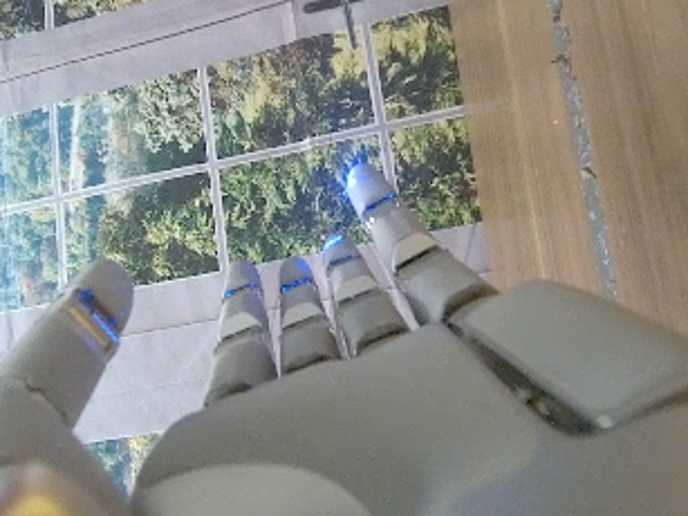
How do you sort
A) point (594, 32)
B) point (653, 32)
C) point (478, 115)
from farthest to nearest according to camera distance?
point (478, 115) → point (594, 32) → point (653, 32)

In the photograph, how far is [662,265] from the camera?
22.5 cm

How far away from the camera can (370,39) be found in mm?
570

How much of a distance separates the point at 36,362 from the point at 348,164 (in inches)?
19.10

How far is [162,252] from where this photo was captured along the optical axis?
1.827 ft

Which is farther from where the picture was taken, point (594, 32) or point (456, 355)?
point (594, 32)

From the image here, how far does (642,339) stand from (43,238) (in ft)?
2.095

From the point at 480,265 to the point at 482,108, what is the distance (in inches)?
5.88

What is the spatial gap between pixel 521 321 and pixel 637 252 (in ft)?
0.629

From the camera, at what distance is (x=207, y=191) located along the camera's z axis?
56.4 cm

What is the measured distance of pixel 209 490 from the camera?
0.069 m

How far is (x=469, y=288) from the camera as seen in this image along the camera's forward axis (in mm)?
110

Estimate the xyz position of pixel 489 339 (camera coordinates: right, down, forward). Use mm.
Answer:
(22, 12, 82)

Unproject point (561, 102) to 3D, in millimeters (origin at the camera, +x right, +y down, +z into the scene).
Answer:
(123, -83, 302)

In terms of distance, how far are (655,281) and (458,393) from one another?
196 mm

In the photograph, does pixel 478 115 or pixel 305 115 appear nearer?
pixel 478 115

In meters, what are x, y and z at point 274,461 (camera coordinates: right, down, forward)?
(-0.010, 0.026, 0.071)

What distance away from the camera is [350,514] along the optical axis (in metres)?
0.062

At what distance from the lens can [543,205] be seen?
35.3 centimetres

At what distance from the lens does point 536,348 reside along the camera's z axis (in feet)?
0.247

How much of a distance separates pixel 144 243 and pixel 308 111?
23.5 cm

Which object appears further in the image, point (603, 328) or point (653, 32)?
point (653, 32)

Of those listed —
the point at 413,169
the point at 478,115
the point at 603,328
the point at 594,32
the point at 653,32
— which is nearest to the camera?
the point at 603,328
